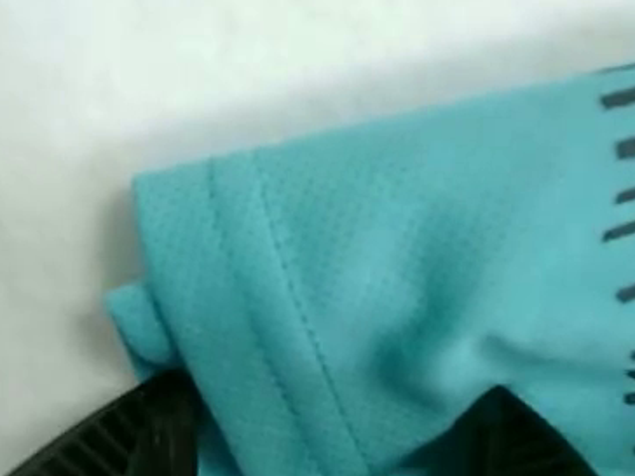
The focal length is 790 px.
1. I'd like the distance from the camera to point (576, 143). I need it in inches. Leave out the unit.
4.2
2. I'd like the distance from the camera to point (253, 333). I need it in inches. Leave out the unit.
4.2
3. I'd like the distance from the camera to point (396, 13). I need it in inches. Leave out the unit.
4.7
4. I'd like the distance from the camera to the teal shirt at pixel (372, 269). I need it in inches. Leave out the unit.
4.1
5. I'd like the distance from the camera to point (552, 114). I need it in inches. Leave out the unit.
4.2
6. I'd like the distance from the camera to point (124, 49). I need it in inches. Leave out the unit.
4.6
